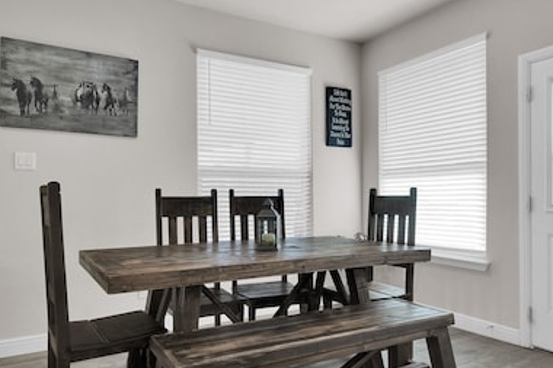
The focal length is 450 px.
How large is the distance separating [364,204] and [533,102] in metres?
1.91

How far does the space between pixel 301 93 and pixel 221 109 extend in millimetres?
853

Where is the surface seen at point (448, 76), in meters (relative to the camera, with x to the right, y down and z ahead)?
(1.45, -0.90, 3.79)

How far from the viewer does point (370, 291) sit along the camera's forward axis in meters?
2.80

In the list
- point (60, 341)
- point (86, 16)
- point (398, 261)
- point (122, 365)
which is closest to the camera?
point (60, 341)

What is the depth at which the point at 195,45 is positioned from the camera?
379 cm

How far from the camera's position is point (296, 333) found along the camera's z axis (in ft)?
6.24

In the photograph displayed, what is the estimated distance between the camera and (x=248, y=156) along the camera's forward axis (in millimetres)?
4018

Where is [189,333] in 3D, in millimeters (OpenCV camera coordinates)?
(-370, 645, 1897)

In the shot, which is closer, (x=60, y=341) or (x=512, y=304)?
(x=60, y=341)

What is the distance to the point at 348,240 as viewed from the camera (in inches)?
114

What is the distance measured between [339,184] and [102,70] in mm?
2381

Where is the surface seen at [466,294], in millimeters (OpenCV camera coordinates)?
(1528, 892, 3530)

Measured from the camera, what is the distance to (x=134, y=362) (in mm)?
2248

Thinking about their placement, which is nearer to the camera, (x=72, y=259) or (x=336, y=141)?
(x=72, y=259)

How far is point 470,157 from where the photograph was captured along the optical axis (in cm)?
359

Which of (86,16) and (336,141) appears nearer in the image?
(86,16)

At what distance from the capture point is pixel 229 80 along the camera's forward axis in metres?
3.93

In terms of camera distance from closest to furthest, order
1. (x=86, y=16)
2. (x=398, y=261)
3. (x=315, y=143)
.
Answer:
(x=398, y=261) → (x=86, y=16) → (x=315, y=143)

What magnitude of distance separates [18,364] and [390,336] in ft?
7.85

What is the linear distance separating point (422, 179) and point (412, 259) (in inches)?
70.1

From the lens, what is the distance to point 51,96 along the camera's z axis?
10.5 feet

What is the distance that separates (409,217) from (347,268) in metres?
0.74
